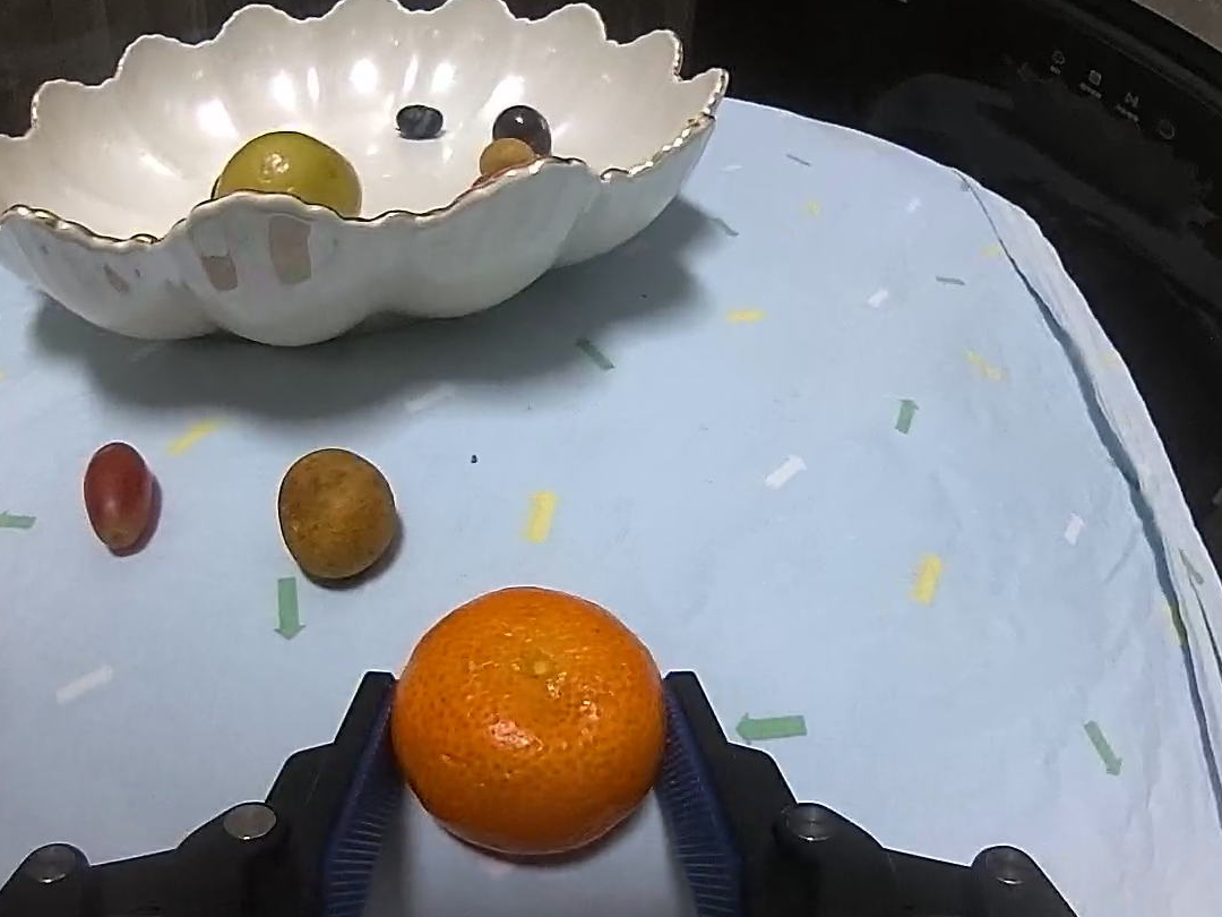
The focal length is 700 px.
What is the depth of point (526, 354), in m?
0.20
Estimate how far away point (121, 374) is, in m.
0.19
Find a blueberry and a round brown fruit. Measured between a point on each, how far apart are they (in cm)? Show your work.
Blueberry: at (515, 122), depth: about 26.1 cm
Round brown fruit: at (338, 521), depth: about 13.7 cm
Offset across the image: about 16.5 cm
Depth offset = 26.1 - 13.7 = 12.4 cm
Straight-line distance = sqrt(offset across the image^2 + depth offset^2) = sqrt(16.5^2 + 12.4^2) = 20.6 cm
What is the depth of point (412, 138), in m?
0.29
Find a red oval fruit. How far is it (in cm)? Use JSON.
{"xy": [119, 485], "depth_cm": 14.6}
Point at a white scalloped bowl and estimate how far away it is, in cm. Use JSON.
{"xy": [94, 204], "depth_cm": 23.0}
